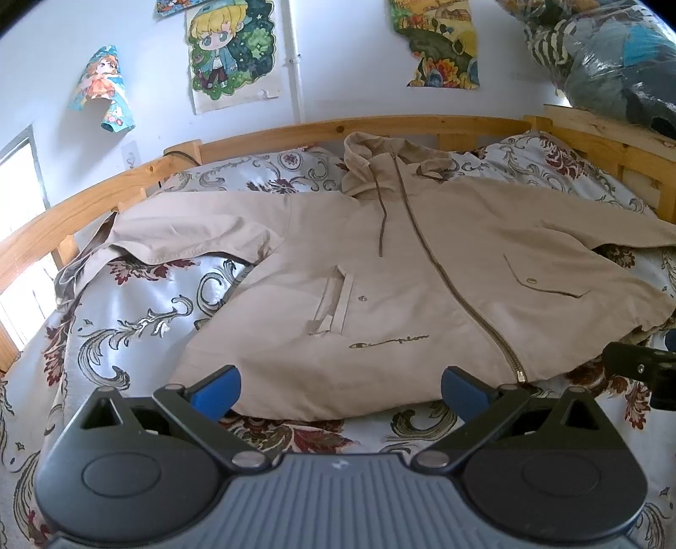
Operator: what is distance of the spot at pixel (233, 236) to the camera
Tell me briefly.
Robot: Relative to the camera, the spot at pixel (233, 236) sits at a depth of 44.8 centimeters.
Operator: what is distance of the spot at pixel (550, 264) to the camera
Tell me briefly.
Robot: Relative to the camera, the spot at pixel (550, 264) sits at a depth of 40.9 centimeters.
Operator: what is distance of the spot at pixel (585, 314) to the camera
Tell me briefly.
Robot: Relative to the camera, the spot at pixel (585, 314) sits at a depth of 29.5 centimeters.
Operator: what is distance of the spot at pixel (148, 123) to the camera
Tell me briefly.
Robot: Relative to the camera, the spot at pixel (148, 123) sits at a depth of 70.5 centimeters.
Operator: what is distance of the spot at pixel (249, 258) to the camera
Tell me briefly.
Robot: Relative to the camera, the spot at pixel (249, 258) sits at a depth of 45.5 centimeters.
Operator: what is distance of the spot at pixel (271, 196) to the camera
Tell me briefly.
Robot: Relative to the camera, the spot at pixel (271, 196) sits at a depth of 59.0 centimeters.
